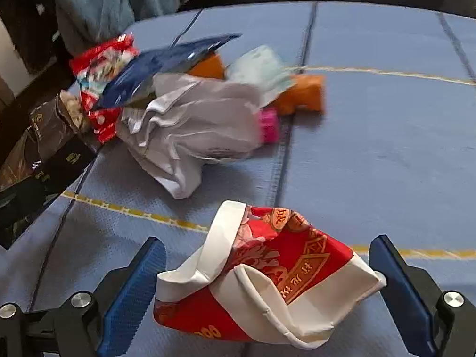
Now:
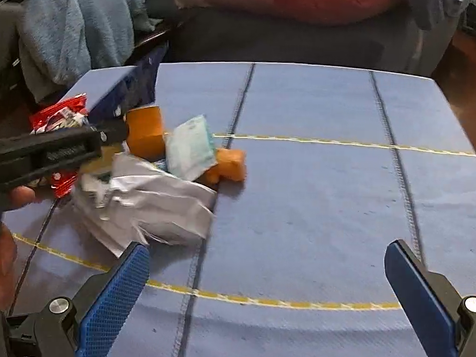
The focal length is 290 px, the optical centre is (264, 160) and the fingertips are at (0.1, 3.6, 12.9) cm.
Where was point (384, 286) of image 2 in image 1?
out of view
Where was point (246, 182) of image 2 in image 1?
[326, 113]
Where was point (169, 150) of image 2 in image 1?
[232, 78]
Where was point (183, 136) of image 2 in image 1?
[247, 64]
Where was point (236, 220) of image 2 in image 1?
[319, 154]
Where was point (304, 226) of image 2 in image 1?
[398, 161]
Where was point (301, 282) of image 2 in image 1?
[404, 224]
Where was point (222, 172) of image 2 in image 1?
[298, 100]
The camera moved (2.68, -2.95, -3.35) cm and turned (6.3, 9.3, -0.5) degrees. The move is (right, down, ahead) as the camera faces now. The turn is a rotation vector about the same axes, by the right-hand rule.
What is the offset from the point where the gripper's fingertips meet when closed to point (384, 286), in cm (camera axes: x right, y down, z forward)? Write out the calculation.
In image 1: out of view, so can't triangulate
Depth by eye: about 17.7 cm
Right of the camera: about 8.4 cm
Down from the camera: about 8.8 cm
Offset = (right, down, depth) - fingertips = (8.4, 8.8, 17.7) - (0.1, 3.6, 12.9) = (8.3, 5.2, 4.8) cm
Between the fingers? no
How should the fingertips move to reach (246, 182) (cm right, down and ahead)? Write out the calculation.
In image 1: (326, 113)
Lens distortion: small
With the camera's turn undone = (326, 113) rotated by (-6.3, -9.3, 0.5) degrees = (278, 146)
Shift in y = 146 - 182 = -36 px
Pixels from centre = 146 - 160 = -14 px
Depth = (focal length * move down - pixels from centre * move ahead) / shift = (290 * (-2.95) - (-14) * (-3.35)) / (-36) = (-855.5 - 46.9) / (-36) = -902.4 / (-36) = 25.1 cm
Right of the camera = (x - centre x) * depth / focal length = (246 - 264) * 25.1 / 290 = -1.6 cm
Down from the camera = (y - centre y) * depth / focal length = (182 - 160) * 25.1 / 290 = 1.9 cm
Offset = (right, down, depth) - fingertips = (-1.6, 1.9, 25.1) - (0.1, 3.6, 12.9) = (-1.7, -1.7, 12.2) cm
Between the fingers? no
